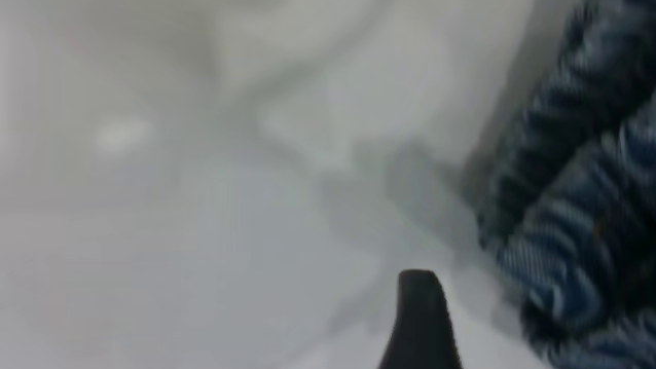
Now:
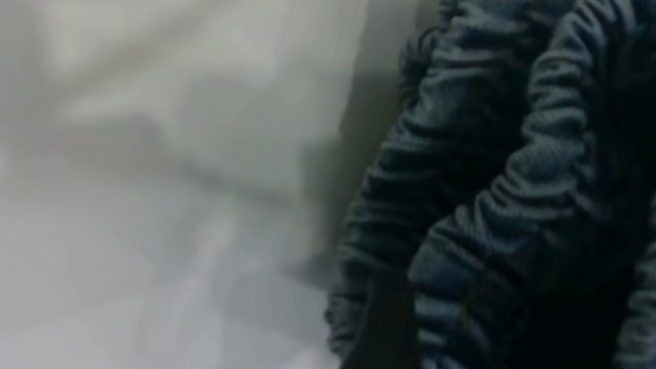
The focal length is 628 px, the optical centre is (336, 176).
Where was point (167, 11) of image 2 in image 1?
out of view
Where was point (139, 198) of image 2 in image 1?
[355, 88]
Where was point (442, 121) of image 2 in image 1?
[600, 69]
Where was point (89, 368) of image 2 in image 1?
[300, 207]
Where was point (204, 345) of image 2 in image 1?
[379, 217]
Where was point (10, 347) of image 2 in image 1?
[254, 173]
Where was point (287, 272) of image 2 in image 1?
[450, 177]
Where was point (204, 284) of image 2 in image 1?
[387, 167]
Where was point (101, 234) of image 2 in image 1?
[326, 108]
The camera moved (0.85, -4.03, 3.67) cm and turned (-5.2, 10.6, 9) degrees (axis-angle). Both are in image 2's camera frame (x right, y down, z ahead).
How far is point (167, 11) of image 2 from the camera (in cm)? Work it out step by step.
Same point in image 1: out of view, so can't triangulate
Depth ≈ 11.9 cm
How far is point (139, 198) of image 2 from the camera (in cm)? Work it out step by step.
Same point in image 1: (355, 88)
Lens distortion: small
Without the rotation = (355, 88) rotated by (5.2, -10.6, -9) degrees = (219, 35)
Shift in y = 35 − 198 = -163 px
Pixels from centre = 35 − 176 = -141 px
Depth = (focal length × move down − pixels from centre × move ahead) ÷ shift = (628 × (-4.03) − (-141) × 3.67) ÷ (-163) = (-2530.84 − (-517.47)) ÷ (-163) = -2013.37 ÷ (-163) = 12.4 cm
